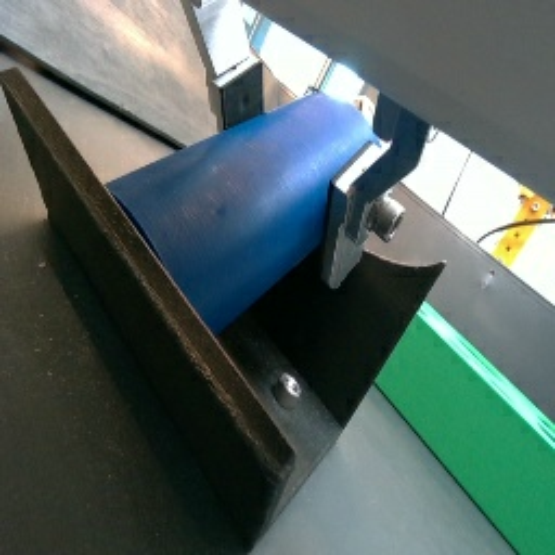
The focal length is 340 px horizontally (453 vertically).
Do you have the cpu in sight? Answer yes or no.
No.

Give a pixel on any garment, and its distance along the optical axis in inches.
I'd need a view that shows the garment, and this one doesn't.

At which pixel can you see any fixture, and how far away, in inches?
174,371, 3.1 inches

